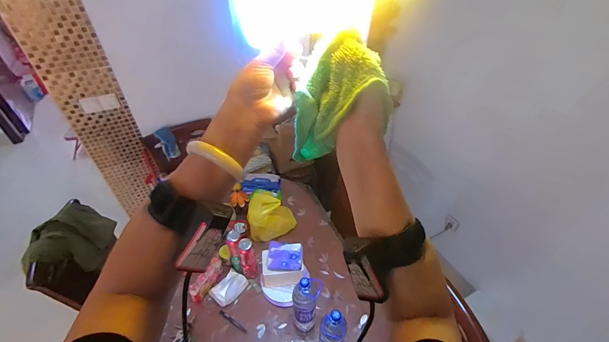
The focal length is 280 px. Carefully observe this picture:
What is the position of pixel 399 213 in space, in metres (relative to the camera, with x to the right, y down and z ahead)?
(0.104, 0.047, 0.310)

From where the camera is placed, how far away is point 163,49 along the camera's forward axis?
1725mm

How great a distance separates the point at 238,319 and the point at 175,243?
3.223ft

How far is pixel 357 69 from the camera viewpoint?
28.9 cm

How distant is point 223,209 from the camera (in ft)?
0.866

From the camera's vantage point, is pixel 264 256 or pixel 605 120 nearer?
pixel 264 256

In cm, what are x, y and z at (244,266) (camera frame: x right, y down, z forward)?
(-24.7, 39.3, 116.0)

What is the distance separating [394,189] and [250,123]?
0.171 meters

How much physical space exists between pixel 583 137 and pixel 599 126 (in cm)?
8.8

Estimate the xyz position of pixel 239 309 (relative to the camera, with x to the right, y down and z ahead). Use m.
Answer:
(-0.263, 0.557, 1.137)

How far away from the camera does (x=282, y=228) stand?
1.363 meters

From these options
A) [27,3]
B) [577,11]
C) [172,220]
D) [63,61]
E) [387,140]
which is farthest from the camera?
[387,140]

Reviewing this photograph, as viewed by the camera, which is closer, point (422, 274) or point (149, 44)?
point (422, 274)

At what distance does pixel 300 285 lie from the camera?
0.911m

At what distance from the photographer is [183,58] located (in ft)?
5.965

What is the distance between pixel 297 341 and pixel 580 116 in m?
1.741

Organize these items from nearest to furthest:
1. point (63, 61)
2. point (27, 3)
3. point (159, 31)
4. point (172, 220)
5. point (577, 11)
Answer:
point (172, 220)
point (577, 11)
point (27, 3)
point (63, 61)
point (159, 31)

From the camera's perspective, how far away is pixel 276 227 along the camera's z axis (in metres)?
1.348

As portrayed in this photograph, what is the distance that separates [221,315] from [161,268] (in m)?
0.978

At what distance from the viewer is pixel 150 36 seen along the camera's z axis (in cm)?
164.5

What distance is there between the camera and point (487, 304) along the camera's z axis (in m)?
1.802

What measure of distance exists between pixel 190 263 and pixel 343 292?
1066 mm

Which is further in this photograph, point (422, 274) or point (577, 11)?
point (577, 11)
